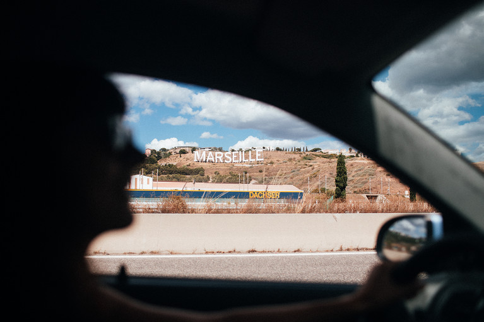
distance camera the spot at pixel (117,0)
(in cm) About 138.0 cm.
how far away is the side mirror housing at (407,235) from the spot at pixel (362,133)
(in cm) About 33.2 cm.
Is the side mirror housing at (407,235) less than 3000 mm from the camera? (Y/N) Y.
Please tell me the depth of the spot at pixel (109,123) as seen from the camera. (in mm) About 1307 mm.
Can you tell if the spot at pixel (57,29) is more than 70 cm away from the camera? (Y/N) Y.
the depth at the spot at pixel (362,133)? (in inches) About 54.6 in.
